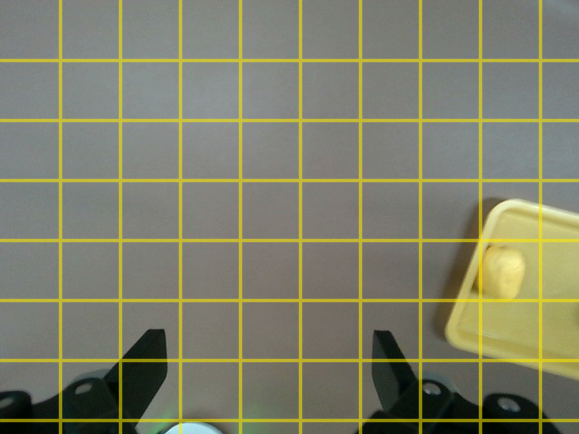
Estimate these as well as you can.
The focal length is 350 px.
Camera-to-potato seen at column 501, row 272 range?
Along the camera's viewing axis, the potato seen at column 501, row 272 is 54.8 cm out.
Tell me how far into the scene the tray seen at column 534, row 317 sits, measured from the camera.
From where the picture was taken, the tray seen at column 534, row 317 is about 58.8 cm away.
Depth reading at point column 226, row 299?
The estimated depth of point column 226, row 299 from the camera is 64.6 cm.
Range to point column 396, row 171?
Seen from the camera, point column 396, row 171 lies at a depth of 57.0 cm.
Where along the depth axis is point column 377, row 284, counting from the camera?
Point column 377, row 284 sits 60.9 cm from the camera.
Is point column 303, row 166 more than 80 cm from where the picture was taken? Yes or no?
no
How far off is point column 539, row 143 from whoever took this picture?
Measured from the camera, point column 539, row 143 is 53.7 cm away.
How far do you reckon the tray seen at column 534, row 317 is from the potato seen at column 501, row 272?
A string stretched from the tray seen at column 534, row 317 to the potato seen at column 501, row 272 would measure 12.4 cm.
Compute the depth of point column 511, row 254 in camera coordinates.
From the viewpoint of this photo, point column 511, row 254 is 54.7 cm away.
